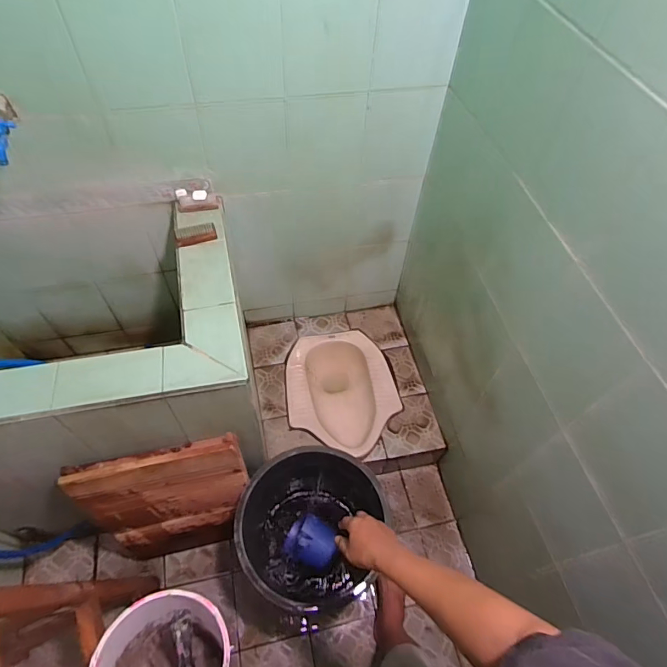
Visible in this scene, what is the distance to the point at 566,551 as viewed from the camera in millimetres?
942

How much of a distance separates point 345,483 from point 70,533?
3.129 feet

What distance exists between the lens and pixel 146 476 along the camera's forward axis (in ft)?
3.394

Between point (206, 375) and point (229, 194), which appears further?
point (229, 194)

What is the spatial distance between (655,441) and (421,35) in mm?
956

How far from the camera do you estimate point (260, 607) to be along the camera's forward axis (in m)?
1.453

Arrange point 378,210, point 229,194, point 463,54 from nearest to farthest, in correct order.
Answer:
point 463,54 < point 229,194 < point 378,210

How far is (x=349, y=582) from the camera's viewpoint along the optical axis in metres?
1.379

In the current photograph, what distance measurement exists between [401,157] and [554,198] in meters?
0.552

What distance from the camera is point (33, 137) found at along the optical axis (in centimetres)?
99.1

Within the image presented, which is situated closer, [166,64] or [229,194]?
[166,64]

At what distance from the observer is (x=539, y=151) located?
0.816m

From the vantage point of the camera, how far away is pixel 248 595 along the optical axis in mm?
1440

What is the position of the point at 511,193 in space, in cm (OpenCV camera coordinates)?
(36.6, -28.8, 91.5)

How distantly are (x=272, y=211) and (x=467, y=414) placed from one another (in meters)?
0.834

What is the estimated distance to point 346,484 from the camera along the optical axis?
1.394 m

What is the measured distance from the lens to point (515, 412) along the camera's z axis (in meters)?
1.041

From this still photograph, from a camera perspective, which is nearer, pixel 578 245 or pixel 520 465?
pixel 578 245

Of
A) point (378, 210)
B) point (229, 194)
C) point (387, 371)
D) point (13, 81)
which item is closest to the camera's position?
point (13, 81)

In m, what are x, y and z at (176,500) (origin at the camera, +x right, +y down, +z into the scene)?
(-0.417, 0.444, 1.162)

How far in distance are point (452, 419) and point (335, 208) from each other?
762 mm

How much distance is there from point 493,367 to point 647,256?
1.671 ft

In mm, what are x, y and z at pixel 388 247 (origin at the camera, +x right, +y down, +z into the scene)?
(188, -294, 1514)
